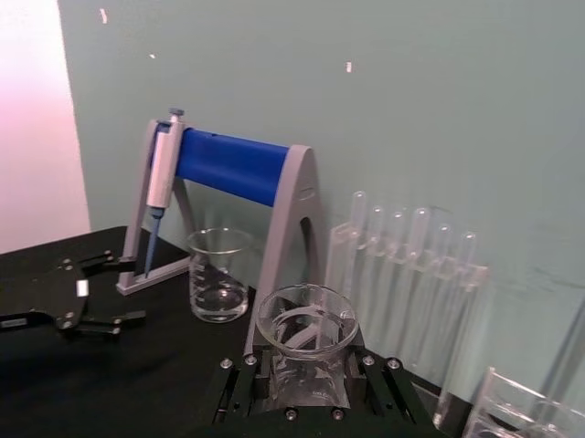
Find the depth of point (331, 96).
Around 44.4 centimeters
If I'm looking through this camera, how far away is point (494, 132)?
Around 33.9 centimeters
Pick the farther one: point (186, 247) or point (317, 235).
Point (186, 247)
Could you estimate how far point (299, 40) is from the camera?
Around 45.6 centimeters
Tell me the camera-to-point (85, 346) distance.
Around 45.7 centimeters
